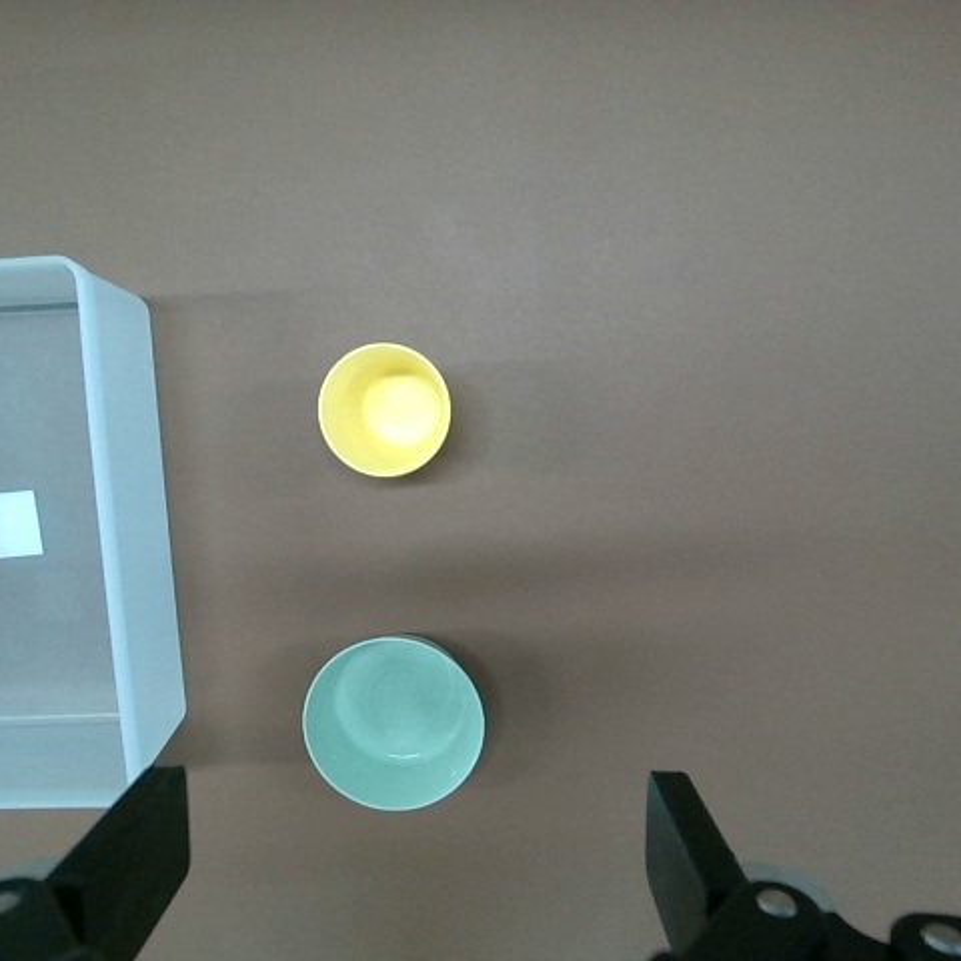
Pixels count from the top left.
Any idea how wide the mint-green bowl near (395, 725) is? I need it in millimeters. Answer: 120 millimeters.
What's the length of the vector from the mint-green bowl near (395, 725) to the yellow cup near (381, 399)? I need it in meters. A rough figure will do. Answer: 0.23 meters.
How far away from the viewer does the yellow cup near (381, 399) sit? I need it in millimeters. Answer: 523 millimeters.
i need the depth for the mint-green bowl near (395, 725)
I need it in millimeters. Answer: 561 millimeters.
